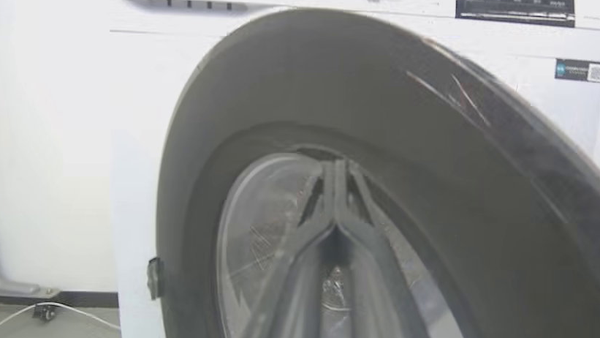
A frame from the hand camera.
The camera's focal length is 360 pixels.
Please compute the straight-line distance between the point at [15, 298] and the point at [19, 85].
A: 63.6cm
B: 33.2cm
A
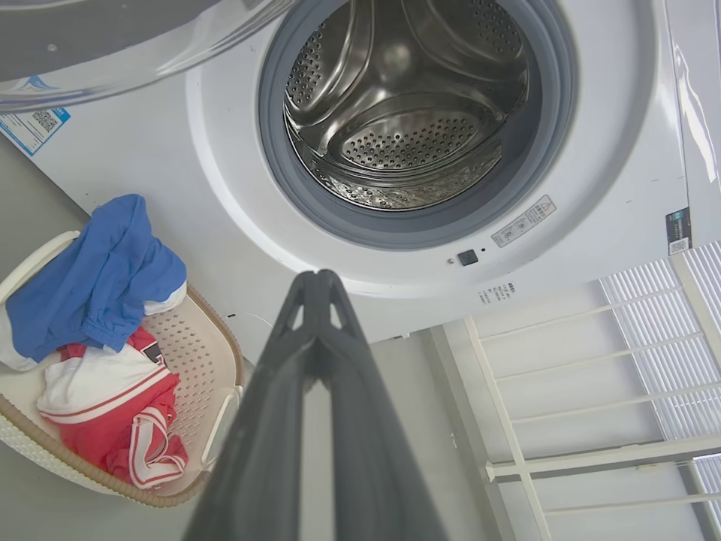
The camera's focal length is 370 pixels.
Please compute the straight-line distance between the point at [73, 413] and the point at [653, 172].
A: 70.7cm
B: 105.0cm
A
